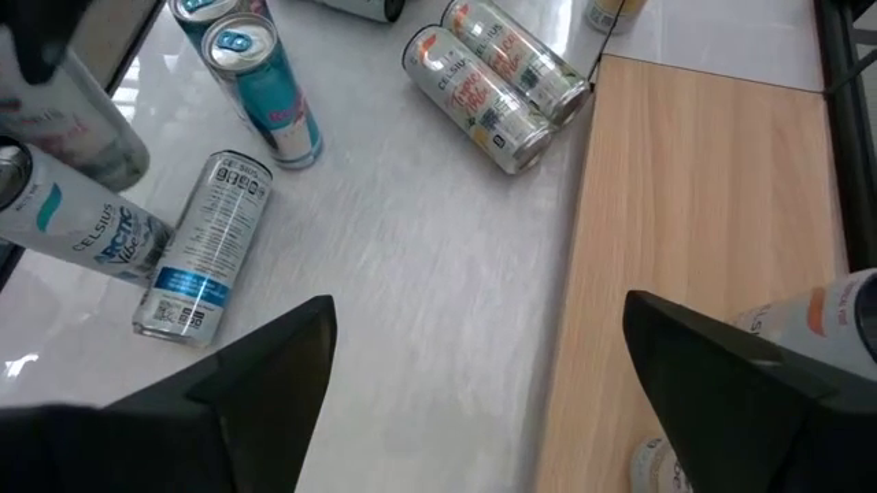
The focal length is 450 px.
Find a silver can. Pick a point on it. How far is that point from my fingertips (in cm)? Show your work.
Where the fingertips would meet: at (479, 321), depth ≈ 10.9 cm
Silver can: at (480, 22), depth ≈ 41.6 cm
Forward = object depth - fingertip depth = 41.6 - 10.9 = 30.7 cm
Right of the fingertips ≈ 3.1 cm
Down from the fingertips ≈ -22.7 cm
Distance = √(forward² + right² + down²) = √(30.7² + 3.1² + (-22.7)²) = 38.3 cm
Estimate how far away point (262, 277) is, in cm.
38.6
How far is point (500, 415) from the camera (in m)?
0.344
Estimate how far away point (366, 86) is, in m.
0.458
